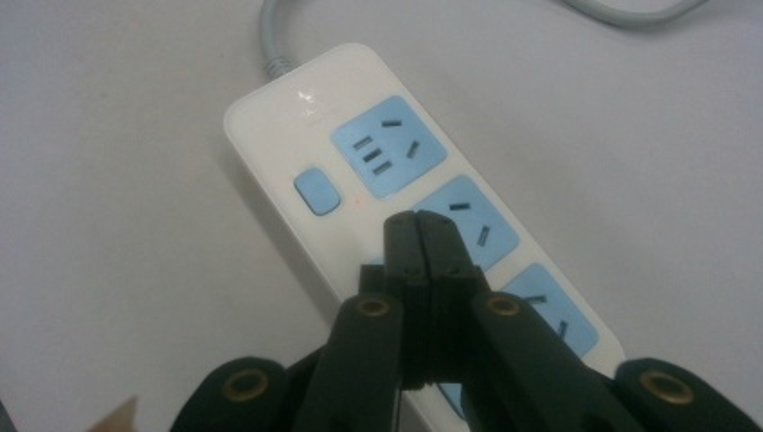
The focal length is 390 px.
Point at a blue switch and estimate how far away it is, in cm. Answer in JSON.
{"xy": [317, 191], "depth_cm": 14.1}
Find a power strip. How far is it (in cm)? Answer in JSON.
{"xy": [364, 220], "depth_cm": 14.0}
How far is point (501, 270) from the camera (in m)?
0.138
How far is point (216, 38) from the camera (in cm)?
19.0
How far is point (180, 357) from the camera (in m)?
0.147
